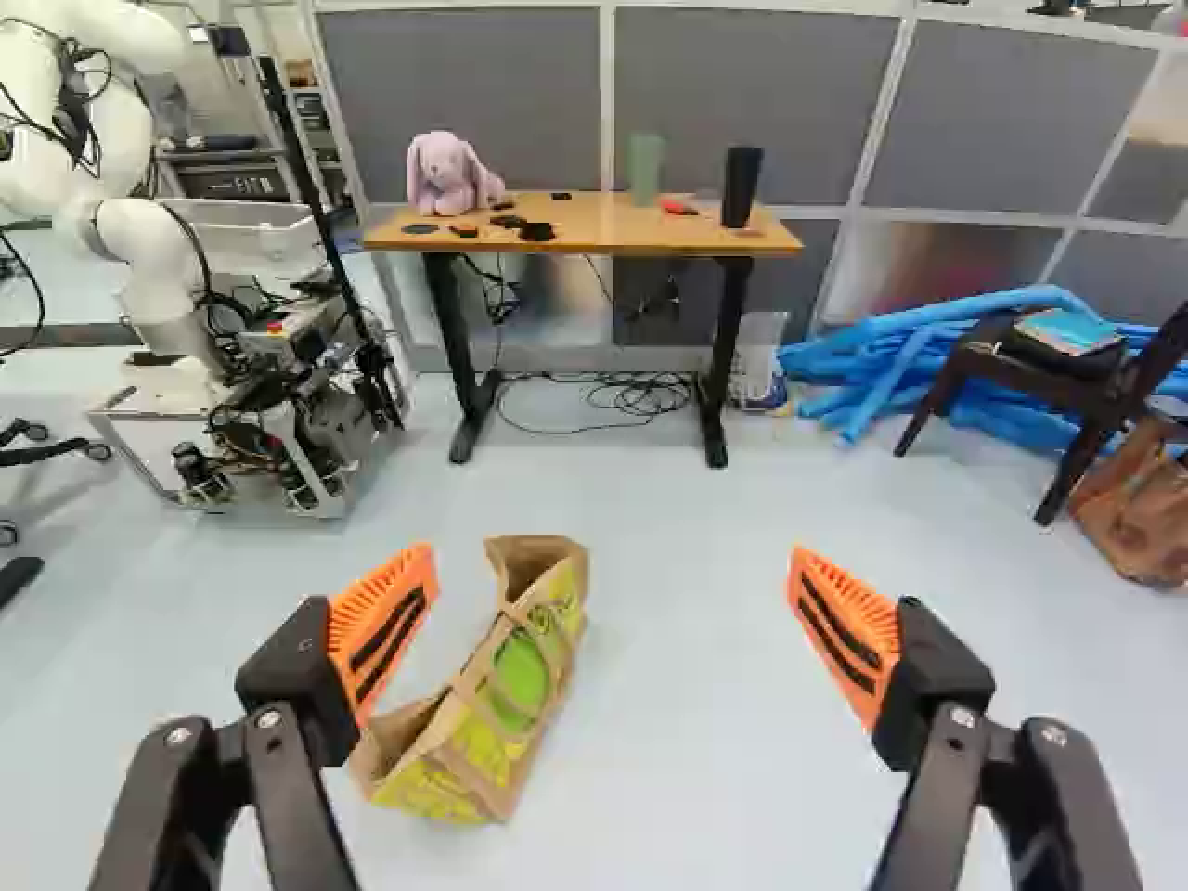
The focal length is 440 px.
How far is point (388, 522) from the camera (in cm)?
123.9
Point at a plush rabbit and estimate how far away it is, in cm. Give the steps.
Pixel: (451, 184)
Edges: (407, 173), (492, 173)
Apparent size = 492 - 407 = 85 px
True size ≈ 20.8 cm
Distance from the camera = focal length * true size / apparent size = 440 * 20.8 / 85 = 107.7 cm
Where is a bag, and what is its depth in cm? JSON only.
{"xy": [448, 756], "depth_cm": 61.2}
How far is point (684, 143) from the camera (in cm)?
129.7
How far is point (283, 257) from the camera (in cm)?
97.1
